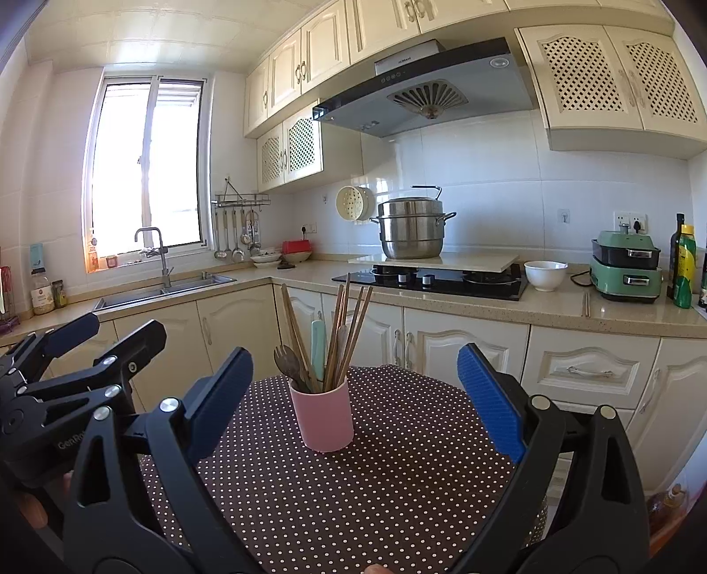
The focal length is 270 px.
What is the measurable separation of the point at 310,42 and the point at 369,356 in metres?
1.64

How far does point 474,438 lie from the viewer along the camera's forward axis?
0.32 m

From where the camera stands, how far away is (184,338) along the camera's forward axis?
3.465ft

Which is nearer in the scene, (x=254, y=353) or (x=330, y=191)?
(x=254, y=353)

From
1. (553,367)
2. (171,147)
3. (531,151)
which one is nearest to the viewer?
(553,367)

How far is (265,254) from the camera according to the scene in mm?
1799

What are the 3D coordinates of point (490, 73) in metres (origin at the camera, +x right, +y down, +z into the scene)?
(0.451, -0.666, 0.643)

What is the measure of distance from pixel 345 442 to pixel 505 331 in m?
0.52

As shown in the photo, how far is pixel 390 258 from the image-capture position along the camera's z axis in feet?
3.71

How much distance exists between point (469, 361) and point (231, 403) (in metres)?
0.09

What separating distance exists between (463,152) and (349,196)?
2.500 feet

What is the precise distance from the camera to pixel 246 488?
24.8 centimetres

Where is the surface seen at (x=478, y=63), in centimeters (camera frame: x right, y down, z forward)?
(38.4, -65.4, 59.8)

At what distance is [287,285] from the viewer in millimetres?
1310

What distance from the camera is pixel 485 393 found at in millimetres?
84

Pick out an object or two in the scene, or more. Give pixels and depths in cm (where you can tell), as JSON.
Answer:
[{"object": "chopsticks", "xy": [351, 337], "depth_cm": 38.7}, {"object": "sink", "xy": [159, 292]}, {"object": "dotted cloth", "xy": [398, 486], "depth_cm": 25.6}]

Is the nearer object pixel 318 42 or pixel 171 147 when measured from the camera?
pixel 318 42

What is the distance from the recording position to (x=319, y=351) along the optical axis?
0.39m
